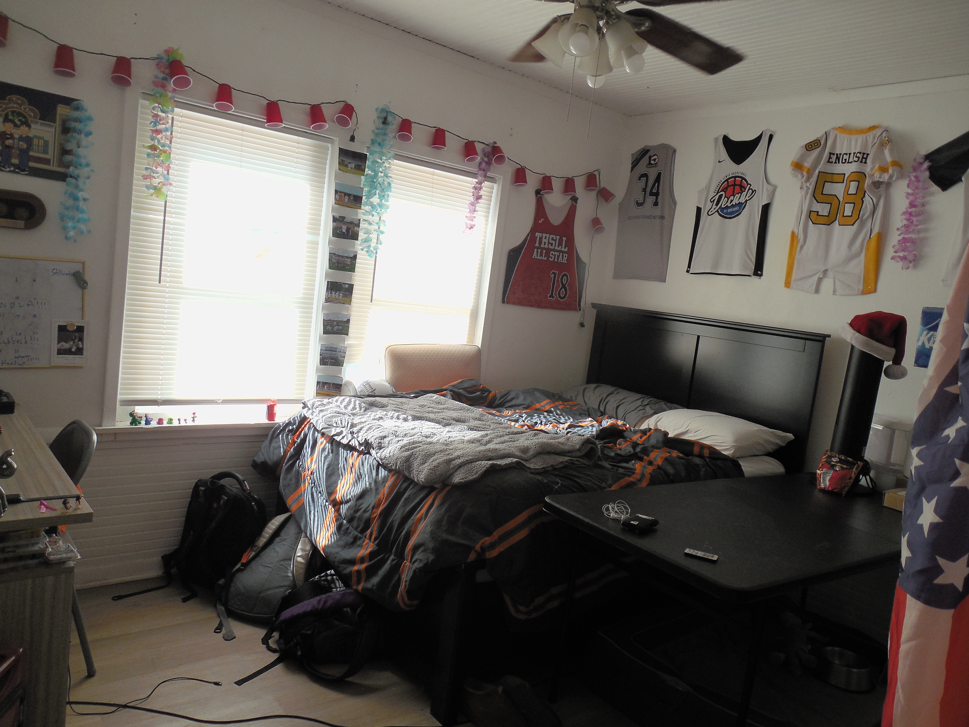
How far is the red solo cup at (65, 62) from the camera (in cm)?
249.8
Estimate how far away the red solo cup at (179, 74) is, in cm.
287.9
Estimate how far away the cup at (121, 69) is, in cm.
263.5
